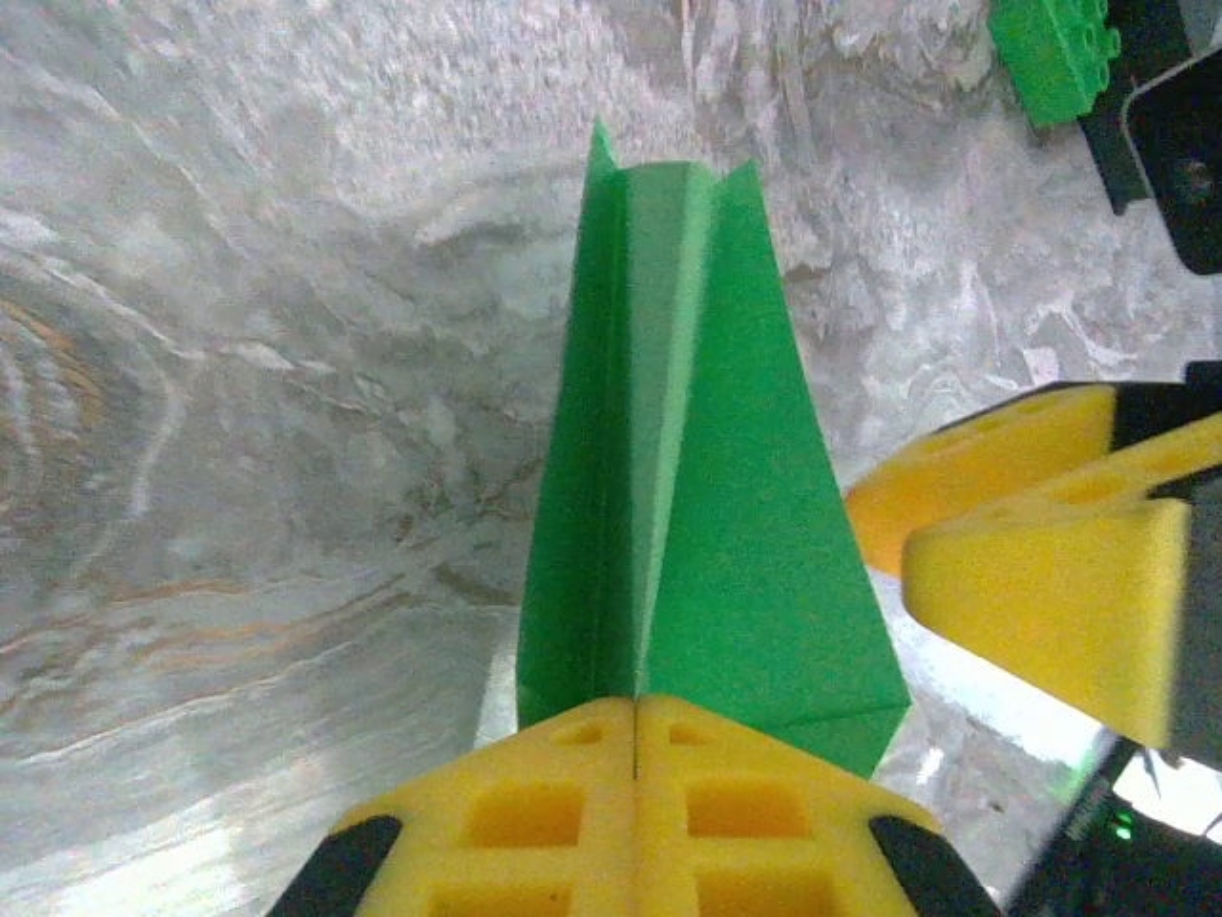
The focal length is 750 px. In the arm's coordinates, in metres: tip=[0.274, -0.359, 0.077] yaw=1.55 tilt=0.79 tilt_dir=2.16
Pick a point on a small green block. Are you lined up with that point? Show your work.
Small green block: at (1049, 46)
Spot straight below the gripper: (521, 688)
Gap right in the picture ≈ 0.214 m
Gap up in the picture ≈ 0.168 m
Picture right, in the arm's axes = (cos(yaw), sin(yaw)) = (cos(1.55), sin(1.55)) = (0.021, 1.000)
Picture up, in the arm's axes = (-sin(yaw), cos(yaw)) = (-1.000, 0.021)
Move = gap right × picture right + gap up × picture up = 0.214 × (0.021, 1.000) + 0.168 × (-1.000, 0.021) = (-0.164, 0.218) m
Target = tip + move = (0.274, -0.359) + (-0.164, 0.218) = (0.110, -0.141) m
Distance to move = √((-0.164)² + 0.218²) = 0.273 m
Lined up (within 0.02 m)? 0.273 ≥ 0.02, so no
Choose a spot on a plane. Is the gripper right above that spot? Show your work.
Plane: at (688, 478)
Spot straight below the gripper: (521, 688)
Gap right in the picture ≈ 0.019 m
Gap up in the picture ≈ 0.031 m
Picture right, in the arm's axes = (cos(yaw), sin(yaw)) = (cos(1.55), sin(1.55)) = (0.021, 1.000)
Picture up, in the arm's axes = (-sin(yaw), cos(yaw)) = (-1.000, 0.021)
Move = gap right × picture right + gap up × picture up = 0.019 × (0.021, 1.000) + 0.031 × (-1.000, 0.021) = (-0.031, 0.020) m
Target = tip + move = (0.274, -0.359) + (-0.031, 0.020) = (0.243, -0.339) m
Distance to move = √((-0.031)² + 0.020²) = 0.037 m
Lined up (within 0.02 m)? 0.037 ≥ 0.02, so no
